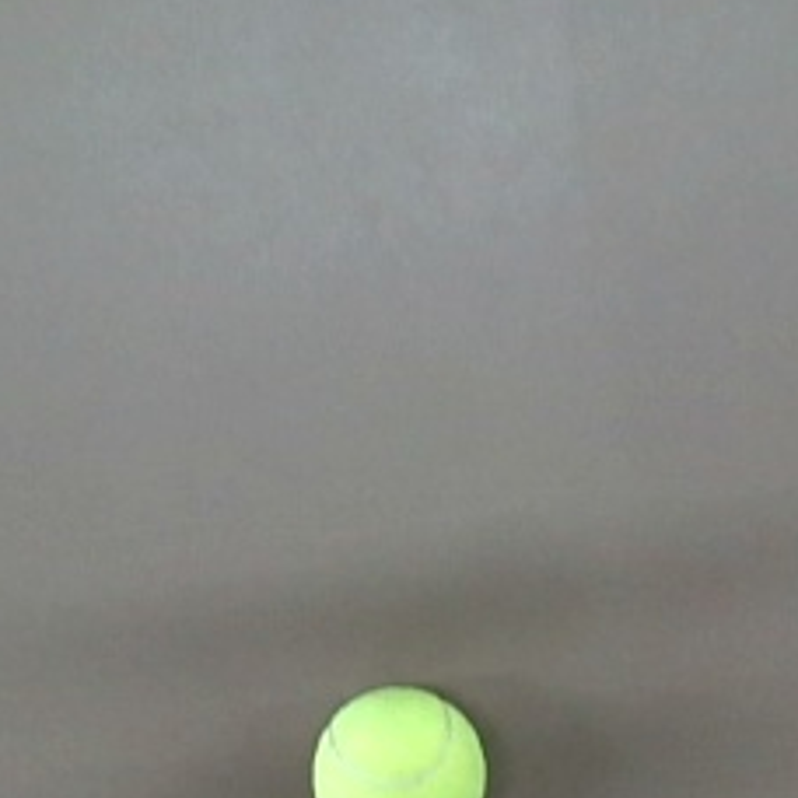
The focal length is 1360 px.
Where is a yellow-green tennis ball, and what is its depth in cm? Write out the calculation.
Pixel: (404, 754)
Edge pixels: (313, 775), (484, 775)
Apparent size = 484 - 313 = 171 px
Physical size ~ 6.3 cm
Distance = focal length * physical size / apparent size = 1360 * 6.3 / 171 = 50.1 cm
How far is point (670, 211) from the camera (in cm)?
51.1
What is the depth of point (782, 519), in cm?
53.2
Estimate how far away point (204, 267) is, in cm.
51.5
